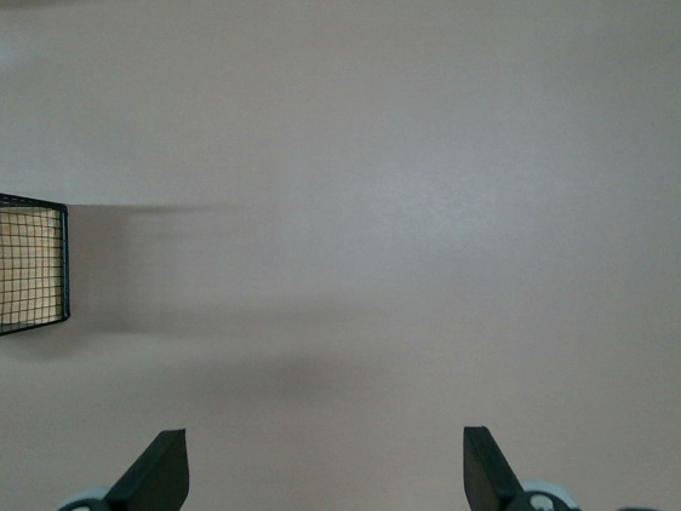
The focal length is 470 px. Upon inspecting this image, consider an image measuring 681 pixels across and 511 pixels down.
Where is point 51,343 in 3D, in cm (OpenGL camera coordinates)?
(-39.7, -12.1, -65.1)

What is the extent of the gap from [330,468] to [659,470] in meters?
0.441

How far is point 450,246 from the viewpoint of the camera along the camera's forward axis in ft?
2.011

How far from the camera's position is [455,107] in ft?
2.001

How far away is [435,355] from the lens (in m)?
0.617

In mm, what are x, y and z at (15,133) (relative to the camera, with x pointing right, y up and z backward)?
(-441, 165, -650)

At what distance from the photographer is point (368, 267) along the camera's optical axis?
2.036 feet

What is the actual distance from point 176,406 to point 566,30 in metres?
0.719

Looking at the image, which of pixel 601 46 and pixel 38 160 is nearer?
pixel 601 46

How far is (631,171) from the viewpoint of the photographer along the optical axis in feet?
1.954

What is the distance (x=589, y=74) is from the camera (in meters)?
0.597

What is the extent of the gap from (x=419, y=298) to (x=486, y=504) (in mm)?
502

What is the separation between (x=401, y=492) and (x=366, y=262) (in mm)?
315

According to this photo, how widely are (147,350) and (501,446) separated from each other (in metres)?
0.495

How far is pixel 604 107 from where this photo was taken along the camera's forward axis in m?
0.597

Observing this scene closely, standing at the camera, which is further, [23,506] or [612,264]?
[23,506]

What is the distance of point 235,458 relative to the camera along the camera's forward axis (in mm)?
637

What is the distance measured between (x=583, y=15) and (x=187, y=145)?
0.545 m

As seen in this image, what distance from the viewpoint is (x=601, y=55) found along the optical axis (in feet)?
1.954

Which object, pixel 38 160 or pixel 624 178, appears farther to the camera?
pixel 38 160

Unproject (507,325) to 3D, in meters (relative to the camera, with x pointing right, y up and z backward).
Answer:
(0.220, -0.092, -0.610)
